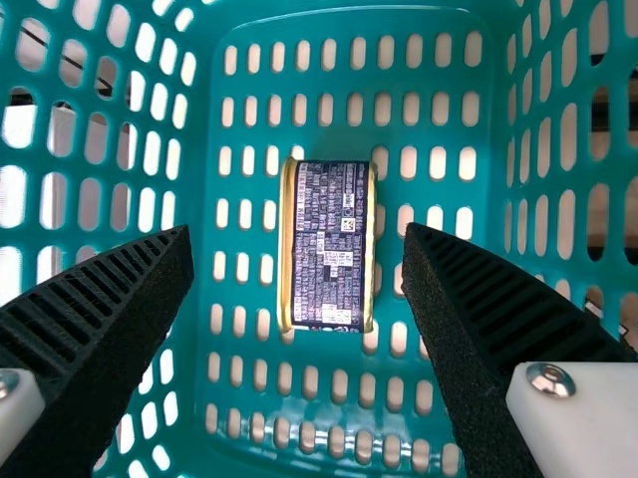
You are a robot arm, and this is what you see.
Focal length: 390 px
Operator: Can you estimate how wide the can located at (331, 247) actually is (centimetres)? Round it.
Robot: 5 cm
